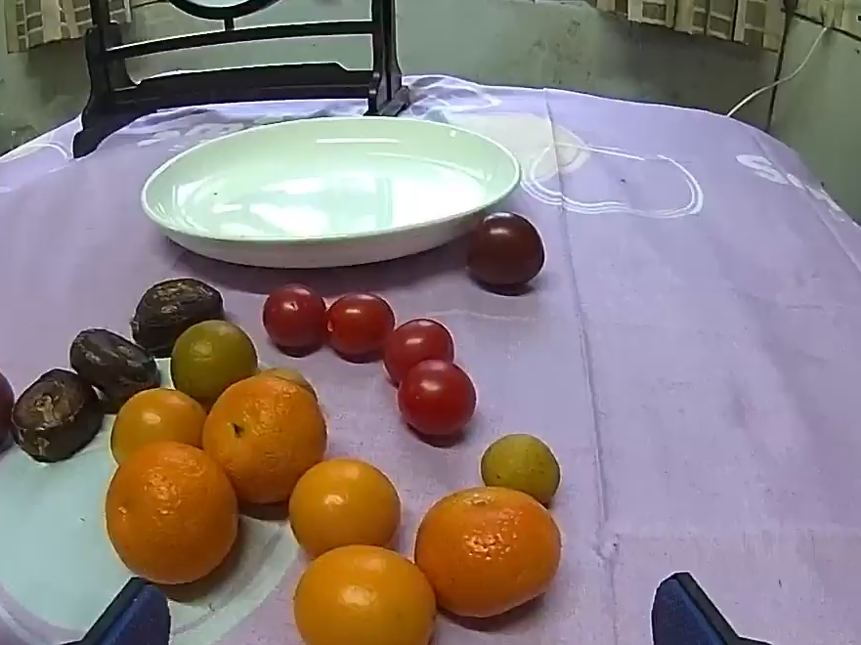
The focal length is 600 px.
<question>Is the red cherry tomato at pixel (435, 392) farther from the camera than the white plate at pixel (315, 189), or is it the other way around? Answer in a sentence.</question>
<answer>The white plate is further away.</answer>
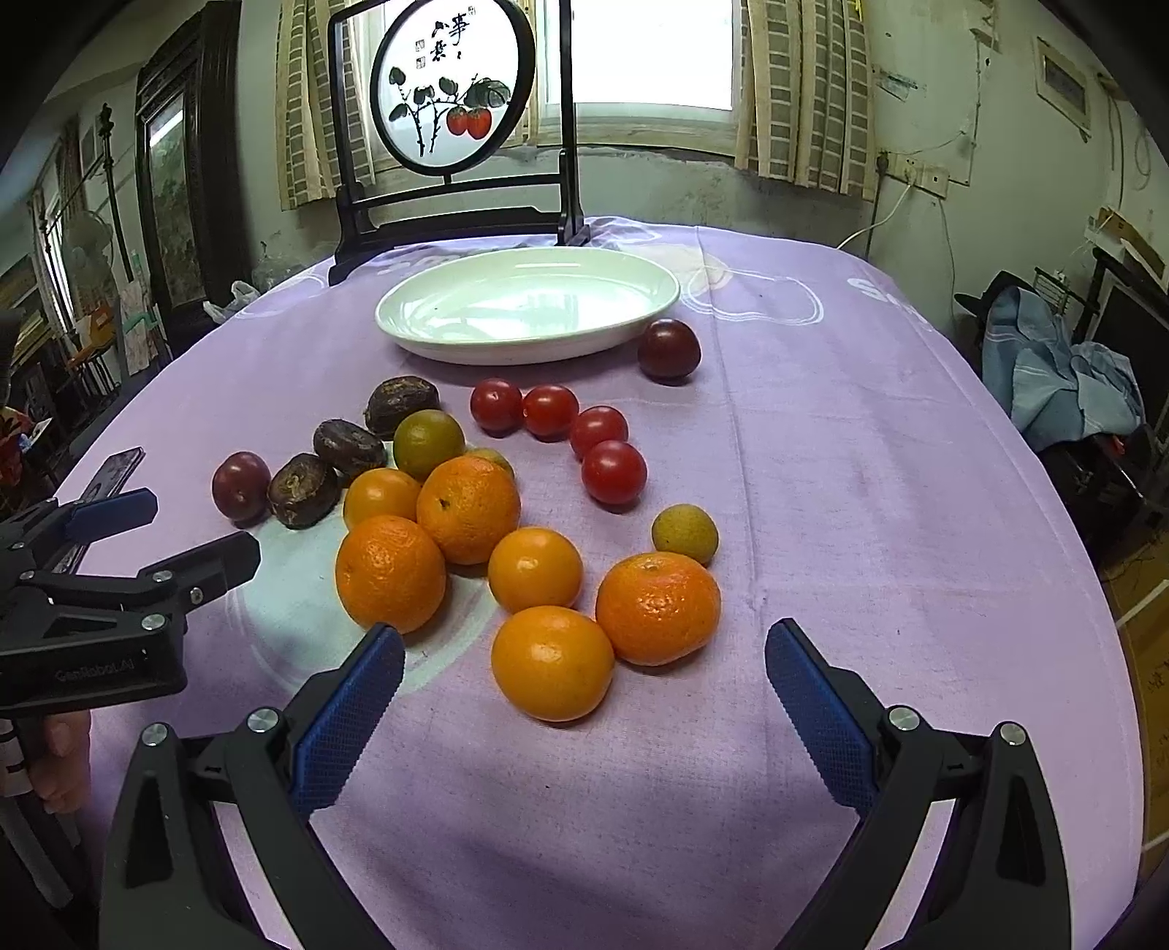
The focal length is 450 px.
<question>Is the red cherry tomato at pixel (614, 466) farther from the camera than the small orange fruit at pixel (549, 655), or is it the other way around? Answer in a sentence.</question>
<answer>The red cherry tomato is further away.</answer>
